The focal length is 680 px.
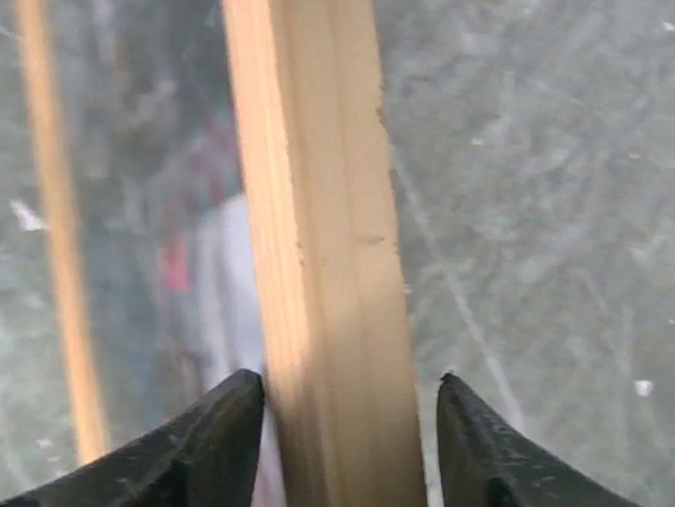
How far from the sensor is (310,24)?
0.122m

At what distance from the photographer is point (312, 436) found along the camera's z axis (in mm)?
121

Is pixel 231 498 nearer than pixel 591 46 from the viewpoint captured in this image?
Yes

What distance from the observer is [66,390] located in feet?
1.352

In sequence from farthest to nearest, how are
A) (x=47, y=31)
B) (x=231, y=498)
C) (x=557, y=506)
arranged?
(x=47, y=31) → (x=231, y=498) → (x=557, y=506)

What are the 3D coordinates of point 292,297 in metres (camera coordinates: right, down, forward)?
(-0.008, 0.008, 0.123)

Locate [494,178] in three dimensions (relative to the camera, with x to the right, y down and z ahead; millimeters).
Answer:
(95, -45, 404)

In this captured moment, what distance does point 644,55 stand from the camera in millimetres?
402

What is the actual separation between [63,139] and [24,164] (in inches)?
1.36

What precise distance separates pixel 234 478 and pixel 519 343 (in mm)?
313

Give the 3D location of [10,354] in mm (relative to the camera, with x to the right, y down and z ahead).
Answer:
(-198, 62, 414)

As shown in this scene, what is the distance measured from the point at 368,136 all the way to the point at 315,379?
4.5 cm

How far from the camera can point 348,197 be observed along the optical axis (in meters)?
0.121

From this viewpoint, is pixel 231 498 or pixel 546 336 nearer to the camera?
pixel 231 498

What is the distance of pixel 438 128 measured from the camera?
40.6cm

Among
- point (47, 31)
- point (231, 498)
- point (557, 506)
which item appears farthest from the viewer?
point (47, 31)

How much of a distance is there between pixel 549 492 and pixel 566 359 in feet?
1.132

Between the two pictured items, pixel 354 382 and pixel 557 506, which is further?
pixel 354 382

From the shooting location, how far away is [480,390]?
40.4cm

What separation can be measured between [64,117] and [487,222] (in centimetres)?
25.2

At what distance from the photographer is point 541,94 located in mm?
404

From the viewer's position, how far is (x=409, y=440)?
0.403 ft

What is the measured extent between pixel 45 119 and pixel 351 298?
1.121 feet
